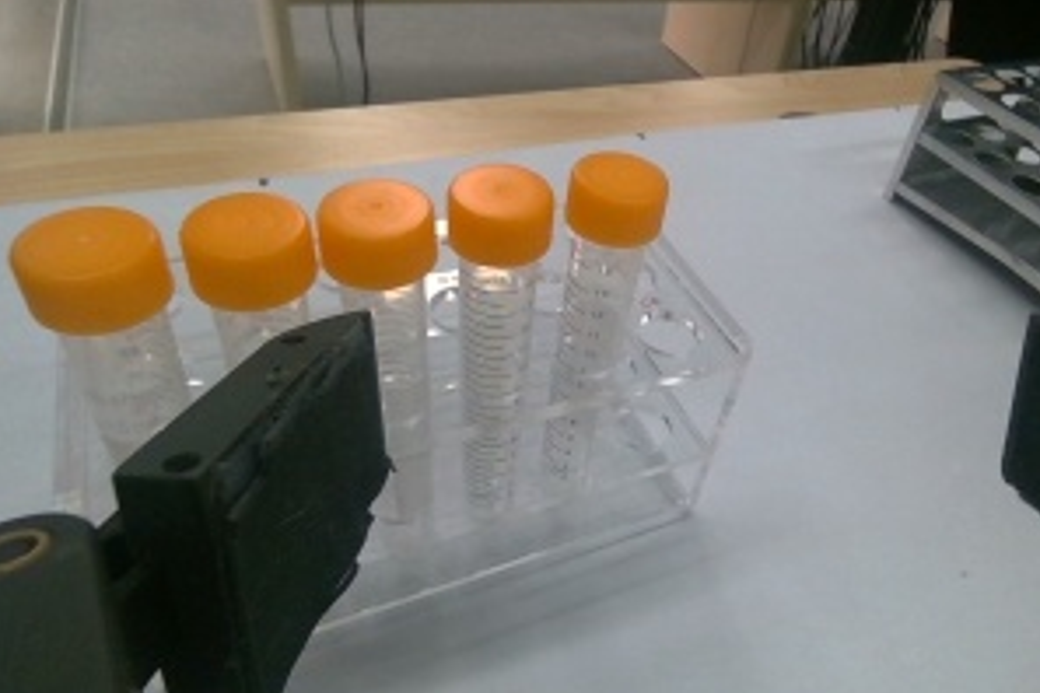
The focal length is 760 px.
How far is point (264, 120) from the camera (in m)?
0.43
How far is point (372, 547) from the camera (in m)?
0.20
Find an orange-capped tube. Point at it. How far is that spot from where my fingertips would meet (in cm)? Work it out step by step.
Where the fingertips would meet: pixel (683, 352), depth: about 11.2 cm
Orange-capped tube: pixel (89, 260), depth: about 11.6 cm
Ahead = object depth - fingertip depth = 11.6 - 11.2 = 0.4 cm
Right of the fingertips: about -9.1 cm
Down from the fingertips: about -1.4 cm
Distance = sqrt(ahead^2 + right^2 + down^2) = sqrt(0.4^2 + (-9.1)^2 + (-1.4)^2) = 9.2 cm
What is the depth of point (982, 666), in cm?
22.0
